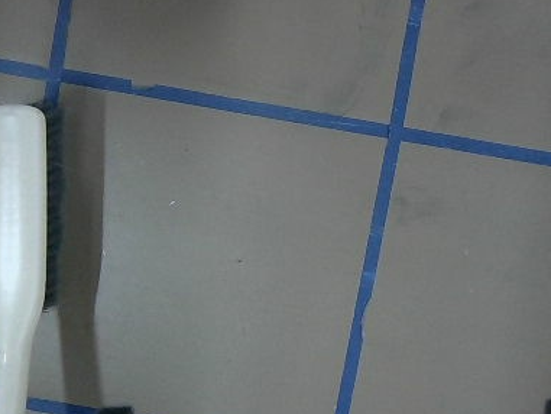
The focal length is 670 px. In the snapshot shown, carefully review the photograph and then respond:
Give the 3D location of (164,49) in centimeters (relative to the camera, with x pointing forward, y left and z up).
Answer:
(46.7, 7.8, 11.0)

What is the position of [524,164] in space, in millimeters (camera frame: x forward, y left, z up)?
(467, -176, 30)

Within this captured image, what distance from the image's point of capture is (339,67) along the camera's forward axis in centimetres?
46.4

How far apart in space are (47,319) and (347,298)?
0.714ft

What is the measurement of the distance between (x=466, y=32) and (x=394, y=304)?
19.9 centimetres

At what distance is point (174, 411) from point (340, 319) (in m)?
0.139

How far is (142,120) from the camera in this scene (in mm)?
474

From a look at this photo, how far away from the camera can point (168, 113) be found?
0.472 metres

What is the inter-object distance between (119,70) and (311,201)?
0.540ft

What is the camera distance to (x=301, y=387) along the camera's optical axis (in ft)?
1.609

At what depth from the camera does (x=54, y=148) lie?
1.565 feet

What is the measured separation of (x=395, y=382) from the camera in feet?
1.600

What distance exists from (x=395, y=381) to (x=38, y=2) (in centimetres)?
37.0

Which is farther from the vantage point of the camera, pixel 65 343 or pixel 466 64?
pixel 65 343

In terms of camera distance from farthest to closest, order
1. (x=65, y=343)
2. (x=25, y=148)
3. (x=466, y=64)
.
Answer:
(x=65, y=343) > (x=466, y=64) > (x=25, y=148)

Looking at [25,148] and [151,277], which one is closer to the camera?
[25,148]

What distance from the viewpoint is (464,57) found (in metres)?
0.461

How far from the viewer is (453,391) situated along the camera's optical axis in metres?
0.487

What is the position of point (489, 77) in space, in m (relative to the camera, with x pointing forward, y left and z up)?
(0.461, -0.150, 0.091)

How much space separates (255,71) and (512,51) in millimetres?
181

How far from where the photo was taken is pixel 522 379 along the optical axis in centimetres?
48.4

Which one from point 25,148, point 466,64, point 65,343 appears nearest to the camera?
point 25,148
